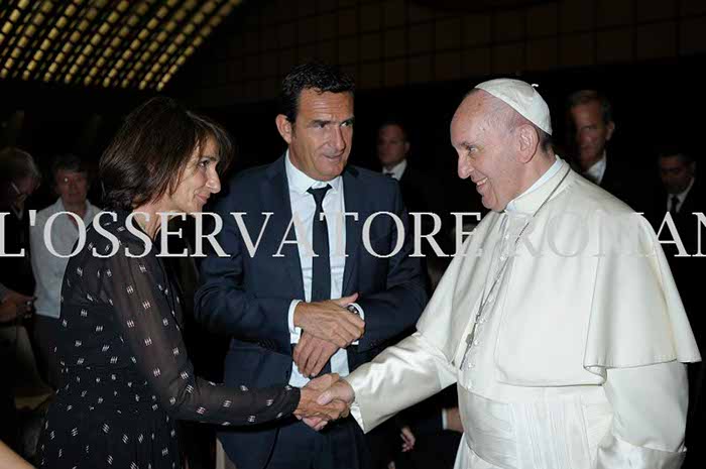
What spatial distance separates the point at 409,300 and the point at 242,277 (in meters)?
0.62

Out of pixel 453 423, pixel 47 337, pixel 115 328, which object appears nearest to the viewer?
pixel 115 328

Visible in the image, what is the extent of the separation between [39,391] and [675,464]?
15.7ft

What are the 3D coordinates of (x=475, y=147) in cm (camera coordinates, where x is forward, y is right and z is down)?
(221, 38, -27)

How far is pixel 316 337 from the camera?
2.40 m

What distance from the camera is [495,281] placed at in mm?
2318

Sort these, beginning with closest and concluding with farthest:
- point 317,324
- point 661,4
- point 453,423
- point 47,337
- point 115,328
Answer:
point 115,328
point 317,324
point 453,423
point 47,337
point 661,4

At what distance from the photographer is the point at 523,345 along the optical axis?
2.04m

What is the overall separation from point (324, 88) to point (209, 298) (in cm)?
86

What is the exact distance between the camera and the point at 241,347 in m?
2.57

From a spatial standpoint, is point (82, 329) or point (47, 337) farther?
point (47, 337)

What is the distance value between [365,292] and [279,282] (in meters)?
0.32

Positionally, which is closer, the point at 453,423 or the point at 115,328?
the point at 115,328

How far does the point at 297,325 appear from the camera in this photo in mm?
2424

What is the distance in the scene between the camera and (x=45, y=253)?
15.9 ft

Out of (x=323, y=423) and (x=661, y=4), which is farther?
(x=661, y=4)

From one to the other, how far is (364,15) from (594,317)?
44.0 feet

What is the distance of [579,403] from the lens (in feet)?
6.50

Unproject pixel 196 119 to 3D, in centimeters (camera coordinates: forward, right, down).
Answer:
(222, -48, -35)

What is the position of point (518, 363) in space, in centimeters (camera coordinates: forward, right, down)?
(203, 47, 36)

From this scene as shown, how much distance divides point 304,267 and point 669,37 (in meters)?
9.98

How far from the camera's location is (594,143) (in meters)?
4.32

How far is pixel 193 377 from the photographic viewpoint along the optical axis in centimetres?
202
